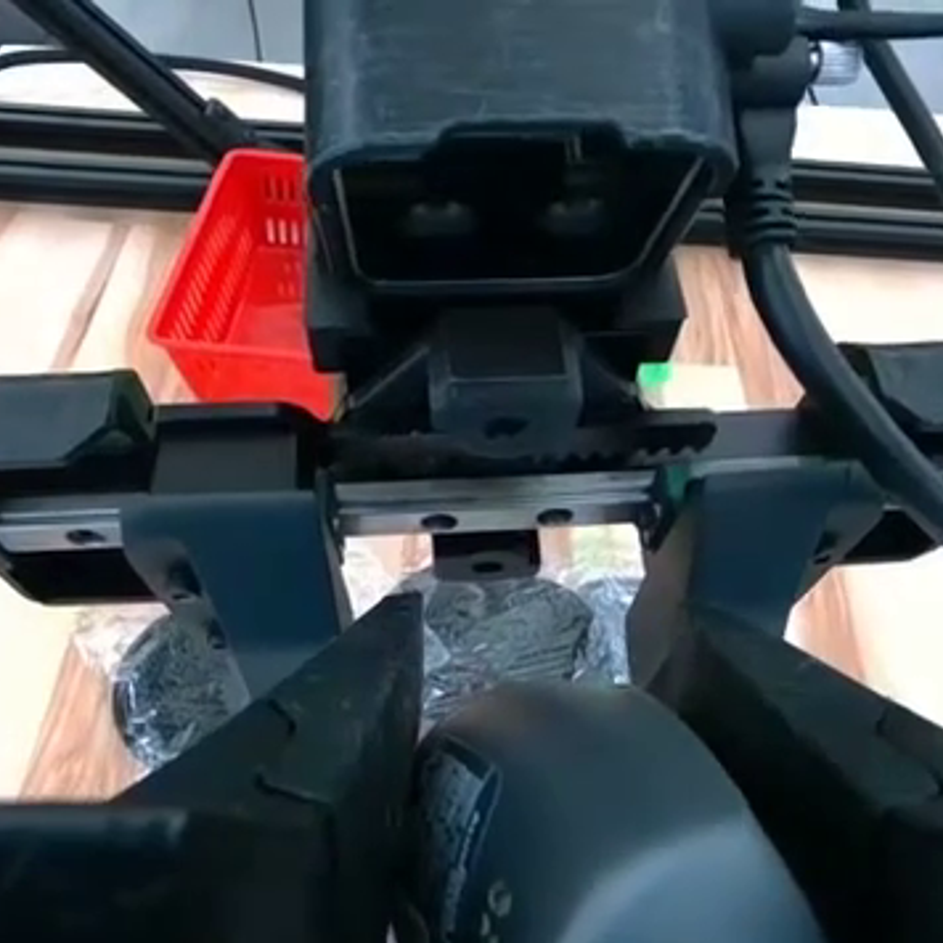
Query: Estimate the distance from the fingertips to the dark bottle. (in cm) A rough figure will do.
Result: 4 cm
